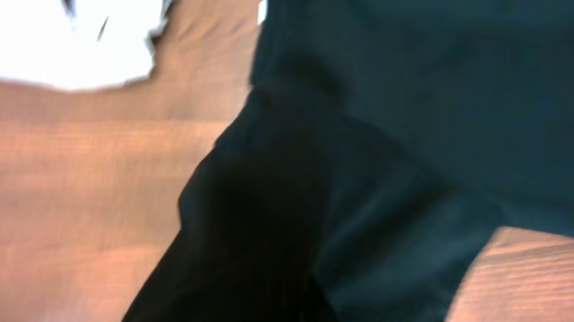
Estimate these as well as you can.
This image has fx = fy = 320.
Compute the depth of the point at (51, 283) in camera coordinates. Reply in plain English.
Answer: The point at (51, 283) sits about 0.429m away.
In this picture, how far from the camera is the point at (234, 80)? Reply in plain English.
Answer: Estimated at 0.394m.
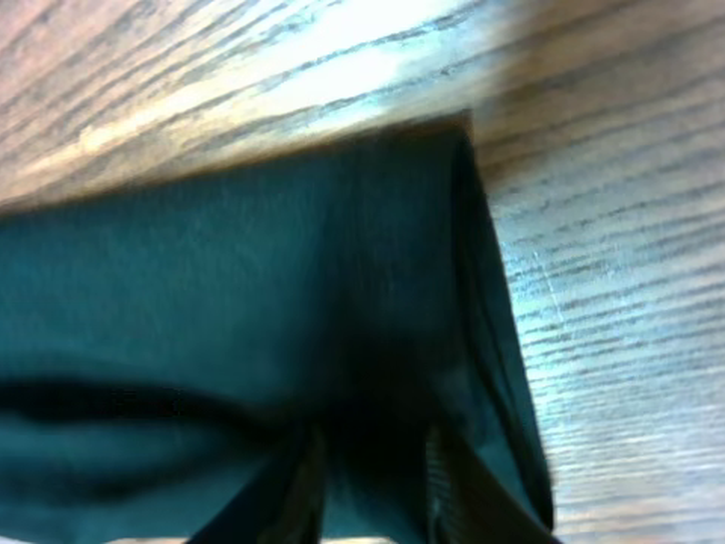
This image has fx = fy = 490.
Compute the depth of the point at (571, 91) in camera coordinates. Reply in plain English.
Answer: The point at (571, 91) sits about 0.096m away.
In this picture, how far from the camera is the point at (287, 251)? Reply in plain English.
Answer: Estimated at 0.125m.
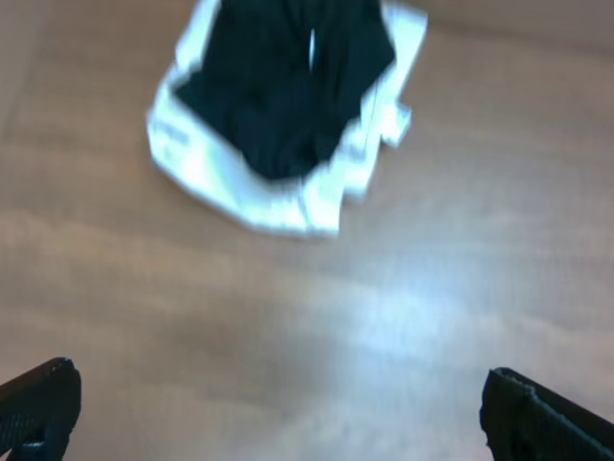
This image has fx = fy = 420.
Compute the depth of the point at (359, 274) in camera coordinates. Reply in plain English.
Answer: The point at (359, 274) sits about 0.517m away.
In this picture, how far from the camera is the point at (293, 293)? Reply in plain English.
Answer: Estimated at 0.511m.
